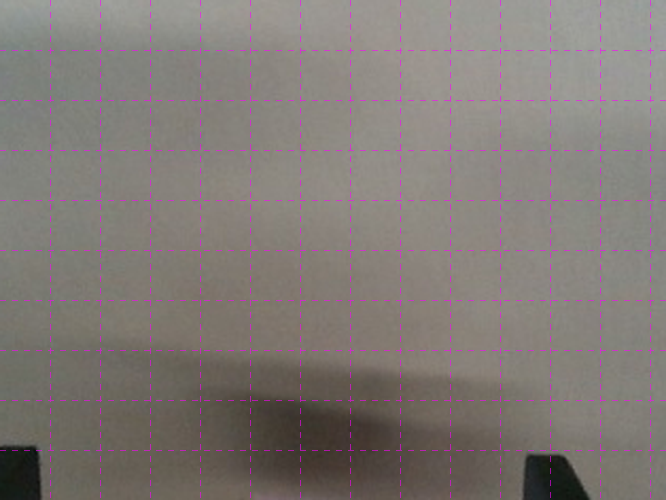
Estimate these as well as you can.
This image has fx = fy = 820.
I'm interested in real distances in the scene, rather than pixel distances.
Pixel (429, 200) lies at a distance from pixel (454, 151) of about 1.2 cm.
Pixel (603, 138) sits 17.2 cm from the camera.
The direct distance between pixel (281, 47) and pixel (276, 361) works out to 7.1 cm.
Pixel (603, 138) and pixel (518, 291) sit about 3.8 cm from each other.
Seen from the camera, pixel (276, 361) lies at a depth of 19.2 cm.
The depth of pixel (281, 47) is 17.2 cm.
